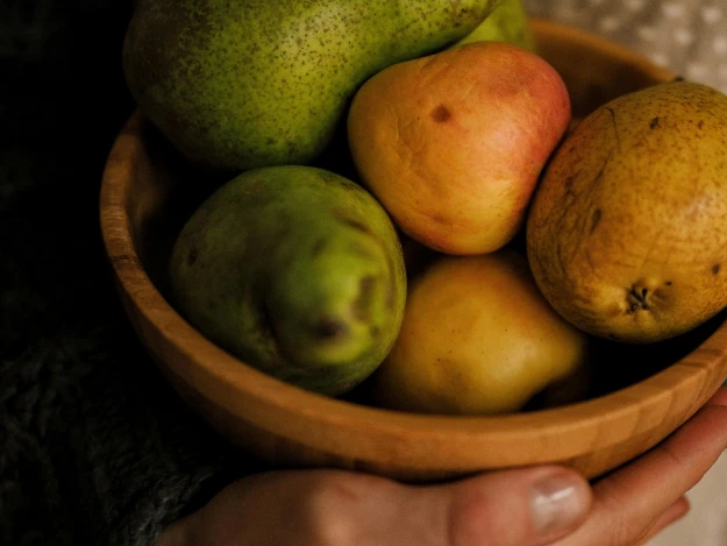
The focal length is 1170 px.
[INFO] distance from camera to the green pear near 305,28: 35 cm
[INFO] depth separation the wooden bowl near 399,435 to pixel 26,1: 14 cm
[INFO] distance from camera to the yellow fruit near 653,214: 31 cm
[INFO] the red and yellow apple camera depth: 34 cm
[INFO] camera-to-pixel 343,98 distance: 37 cm
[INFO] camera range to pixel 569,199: 33 cm
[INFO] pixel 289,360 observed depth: 31 cm
